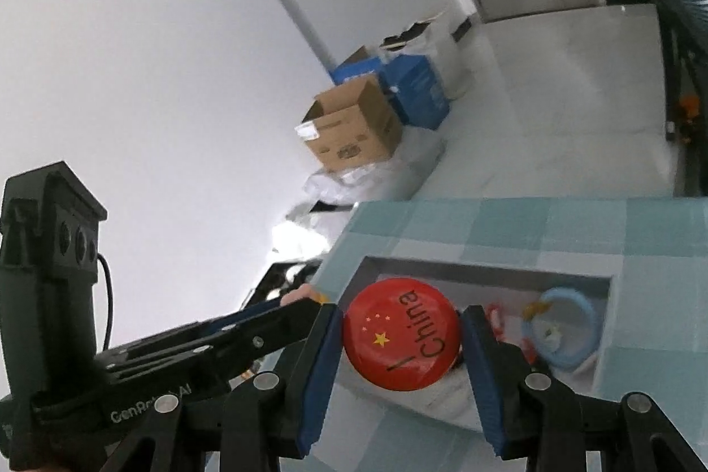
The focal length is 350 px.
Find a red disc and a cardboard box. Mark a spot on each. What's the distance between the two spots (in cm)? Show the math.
Red disc: pixel (402, 329), depth ≈ 11.8 cm
Cardboard box: pixel (352, 128), depth ≈ 101.7 cm
Offset across the image ≈ 35.9 cm
Depth offset = 101.7 − 11.8 = 89.9 cm
Straight-line distance = √(offset across the image² + depth offset²) = √(35.9² + 89.9²) = 96.8 cm
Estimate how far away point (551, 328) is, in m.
0.215
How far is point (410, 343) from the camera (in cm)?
11.6
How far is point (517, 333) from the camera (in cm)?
23.0
